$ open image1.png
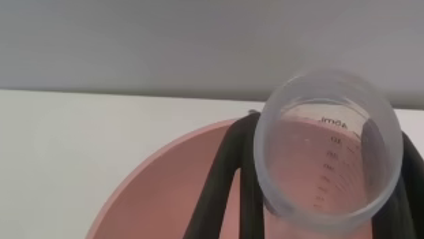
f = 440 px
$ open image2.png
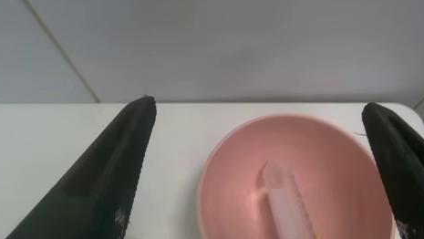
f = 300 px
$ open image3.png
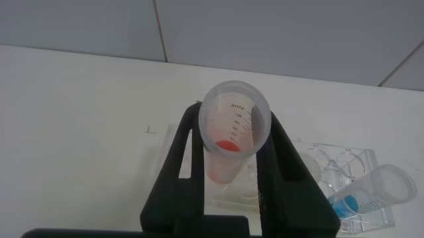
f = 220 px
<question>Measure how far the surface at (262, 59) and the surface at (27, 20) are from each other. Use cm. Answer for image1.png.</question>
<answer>The distance is about 13.2 centimetres.</answer>
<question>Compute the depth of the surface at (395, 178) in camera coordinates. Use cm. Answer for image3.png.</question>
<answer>17.8 centimetres.</answer>
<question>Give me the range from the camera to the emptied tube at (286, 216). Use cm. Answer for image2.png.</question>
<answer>27.0 centimetres, roughly.</answer>
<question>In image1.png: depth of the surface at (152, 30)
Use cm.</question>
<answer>Close to 25.9 centimetres.</answer>
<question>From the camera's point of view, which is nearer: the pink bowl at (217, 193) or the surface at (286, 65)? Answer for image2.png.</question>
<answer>The pink bowl at (217, 193) is in front.</answer>
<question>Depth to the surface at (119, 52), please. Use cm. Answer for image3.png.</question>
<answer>42.7 centimetres.</answer>
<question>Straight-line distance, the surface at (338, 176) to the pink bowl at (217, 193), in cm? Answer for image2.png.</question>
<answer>Close to 11.2 centimetres.</answer>
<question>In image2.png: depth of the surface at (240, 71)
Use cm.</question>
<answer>Maybe 31.2 centimetres.</answer>
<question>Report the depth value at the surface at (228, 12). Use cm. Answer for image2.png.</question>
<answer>Around 24.7 centimetres.</answer>
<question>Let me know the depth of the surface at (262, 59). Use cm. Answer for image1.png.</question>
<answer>26.7 centimetres.</answer>
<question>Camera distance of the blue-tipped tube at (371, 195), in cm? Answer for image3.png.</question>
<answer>About 18.4 centimetres.</answer>
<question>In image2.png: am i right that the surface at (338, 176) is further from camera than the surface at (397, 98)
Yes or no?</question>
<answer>No</answer>
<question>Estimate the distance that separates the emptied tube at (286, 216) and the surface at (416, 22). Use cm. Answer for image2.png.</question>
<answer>Close to 20.9 centimetres.</answer>
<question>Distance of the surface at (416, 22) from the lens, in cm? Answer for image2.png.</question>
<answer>24.8 centimetres.</answer>
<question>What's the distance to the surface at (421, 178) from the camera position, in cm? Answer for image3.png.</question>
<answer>It's 29.9 centimetres away.</answer>
